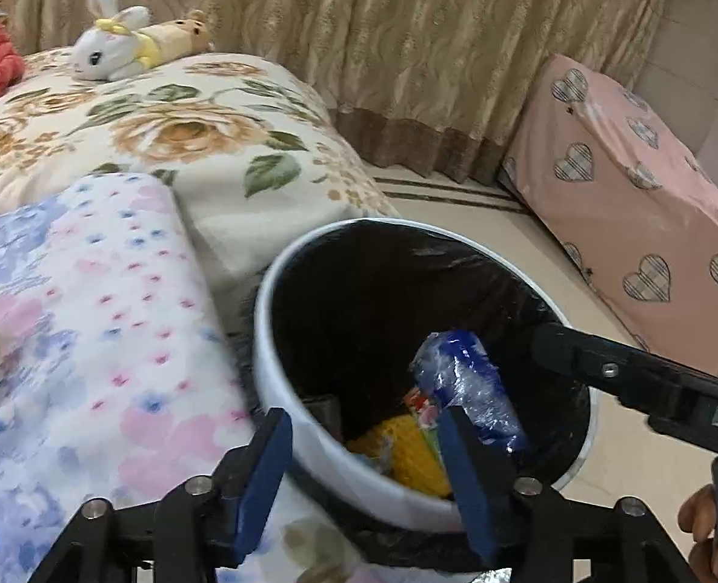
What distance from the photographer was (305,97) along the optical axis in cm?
65.4

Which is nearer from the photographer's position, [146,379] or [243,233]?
[146,379]

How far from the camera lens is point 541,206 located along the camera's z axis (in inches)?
61.14

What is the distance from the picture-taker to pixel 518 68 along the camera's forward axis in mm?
1419

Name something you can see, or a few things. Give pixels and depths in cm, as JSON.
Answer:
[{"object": "white bin", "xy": [356, 474], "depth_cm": 12.3}, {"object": "flowered blanket", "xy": [96, 310], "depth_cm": 18.7}]

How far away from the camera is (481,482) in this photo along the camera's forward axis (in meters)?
0.076

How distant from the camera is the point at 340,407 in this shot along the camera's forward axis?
297mm

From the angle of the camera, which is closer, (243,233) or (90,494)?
(90,494)

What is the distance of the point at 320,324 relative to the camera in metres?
0.243

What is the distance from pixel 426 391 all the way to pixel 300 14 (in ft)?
4.769

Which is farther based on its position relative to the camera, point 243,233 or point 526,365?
point 243,233

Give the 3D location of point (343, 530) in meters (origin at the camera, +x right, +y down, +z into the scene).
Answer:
(-0.007, 0.102, 0.138)

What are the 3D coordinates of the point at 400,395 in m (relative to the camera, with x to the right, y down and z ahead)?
(0.034, 0.087, 0.302)

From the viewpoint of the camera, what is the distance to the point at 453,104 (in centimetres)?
152.4

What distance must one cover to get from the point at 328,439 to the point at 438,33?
66.51 inches

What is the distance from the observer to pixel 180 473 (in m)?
0.136

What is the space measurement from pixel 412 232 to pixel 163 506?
0.759 ft

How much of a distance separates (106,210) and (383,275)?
0.238 metres
